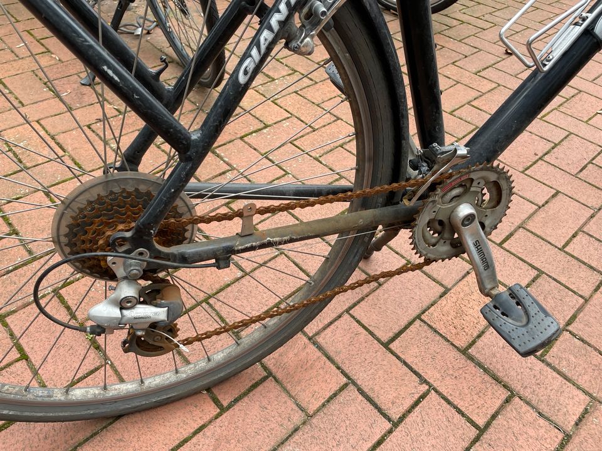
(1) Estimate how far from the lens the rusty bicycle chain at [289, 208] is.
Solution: 899 millimeters
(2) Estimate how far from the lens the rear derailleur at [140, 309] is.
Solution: 841 millimeters
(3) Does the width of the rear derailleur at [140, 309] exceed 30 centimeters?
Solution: no
